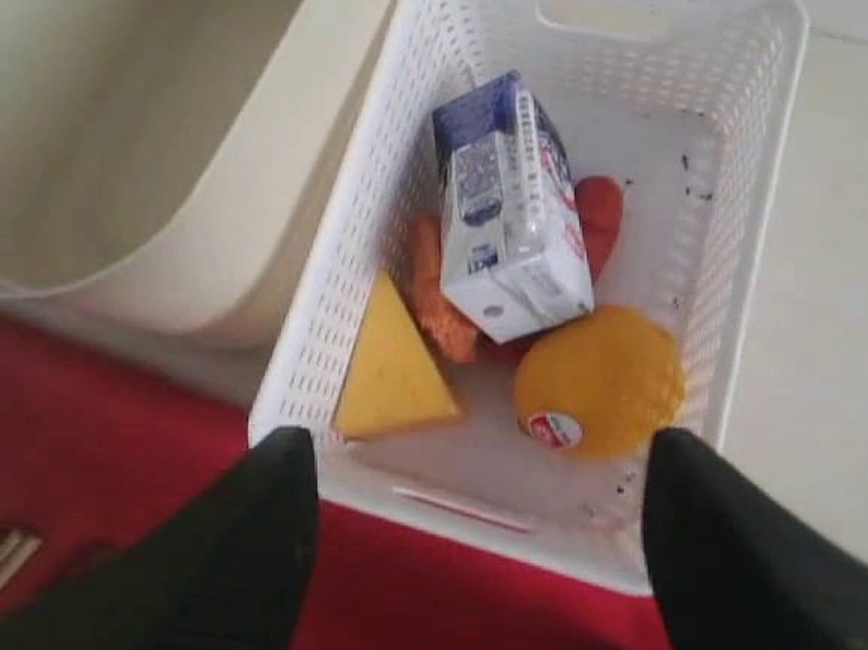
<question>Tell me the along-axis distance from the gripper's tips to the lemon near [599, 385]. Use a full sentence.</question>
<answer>The fingertips would draw level with the lemon near [599, 385] after a forward move of 0.134 m.</answer>
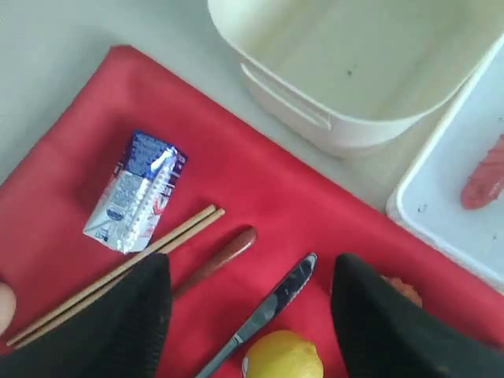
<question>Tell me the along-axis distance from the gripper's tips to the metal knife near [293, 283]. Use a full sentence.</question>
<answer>The fingertips would draw level with the metal knife near [293, 283] after a forward move of 0.187 m.</answer>
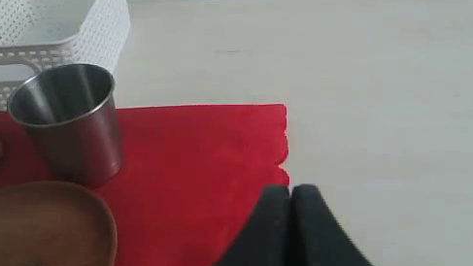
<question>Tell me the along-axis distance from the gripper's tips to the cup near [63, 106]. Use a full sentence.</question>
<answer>The fingertips would draw level with the cup near [63, 106] after a forward move of 0.278 m.</answer>
